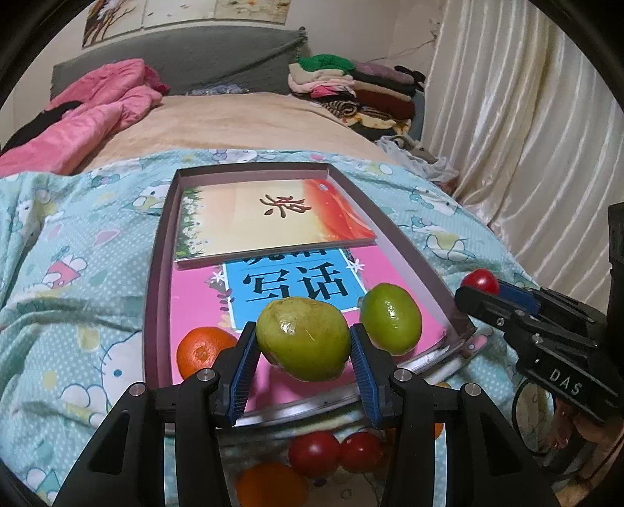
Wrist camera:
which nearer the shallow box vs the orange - The orange
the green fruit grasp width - 4.1 centimetres
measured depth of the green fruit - 9.5 centimetres
